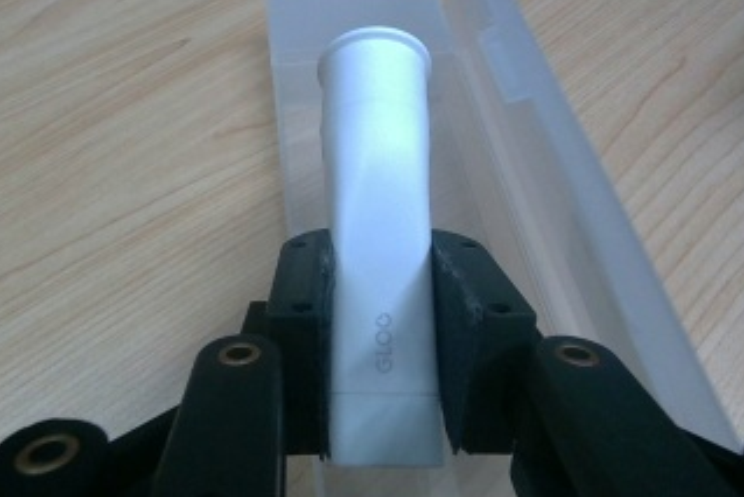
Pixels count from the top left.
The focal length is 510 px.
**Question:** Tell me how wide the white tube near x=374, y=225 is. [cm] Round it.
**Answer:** The white tube near x=374, y=225 has a width of 2 centimetres.

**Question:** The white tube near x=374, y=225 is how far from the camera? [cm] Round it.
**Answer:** Measured from the camera, the white tube near x=374, y=225 is 10 centimetres away.

